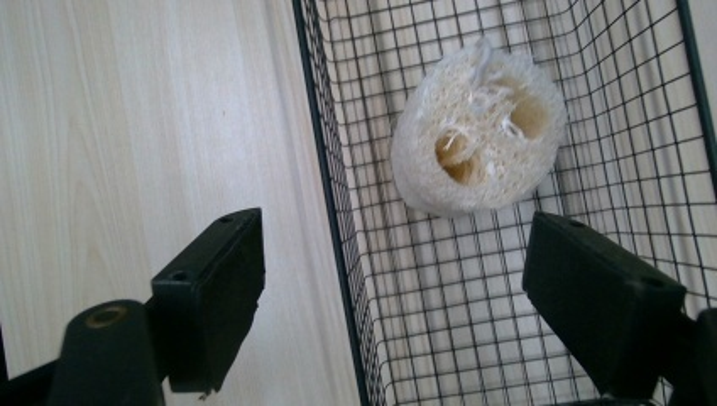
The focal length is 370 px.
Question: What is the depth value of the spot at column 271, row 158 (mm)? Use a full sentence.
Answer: The spot at column 271, row 158 sits 229 millimeters from the camera.

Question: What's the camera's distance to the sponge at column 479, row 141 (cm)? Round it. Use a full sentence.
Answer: From where the picture was taken, the sponge at column 479, row 141 is about 14 centimeters away.

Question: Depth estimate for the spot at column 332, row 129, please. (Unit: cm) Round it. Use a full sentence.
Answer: The camera sees the spot at column 332, row 129 at a depth of 22 centimeters.

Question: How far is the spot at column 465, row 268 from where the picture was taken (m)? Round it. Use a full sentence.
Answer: In this image, the depth of the spot at column 465, row 268 is roughly 0.22 meters.

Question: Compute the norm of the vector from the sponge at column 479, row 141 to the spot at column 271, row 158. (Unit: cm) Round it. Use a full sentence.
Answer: The real-world distance between the sponge at column 479, row 141 and the spot at column 271, row 158 is approximately 13 centimeters.

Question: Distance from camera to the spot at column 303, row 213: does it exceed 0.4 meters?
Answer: no

